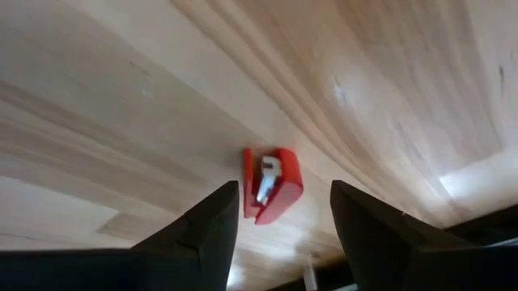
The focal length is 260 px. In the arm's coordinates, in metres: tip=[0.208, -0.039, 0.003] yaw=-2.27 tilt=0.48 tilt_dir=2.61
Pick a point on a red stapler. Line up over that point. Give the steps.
Red stapler: at (273, 187)
Spot straight below the gripper: (289, 190)
Gap right in the image ≈ -0.006 m
Gap up in the image ≈ 0.001 m
Image right, in the arm's axes = (cos(yaw), sin(yaw)) = (cos(-2.27), sin(-2.27)) = (-0.644, -0.765)
Image up, in the arm's axes = (-sin(yaw), cos(yaw)) = (0.765, -0.644)
Move = gap right × image right + gap up × image up = -0.006 × (-0.644, -0.765) + 0.001 × (0.765, -0.644) = (0.005, 0.004) m
New position = tip + move = (0.208, -0.039) + (0.005, 0.004) = (0.213, -0.035) m
Distance to move = √(0.005² + 0.004²) = 0.006 m
Lined up to begin with (within 0.02 m)? 0.006 < 0.02, so yes
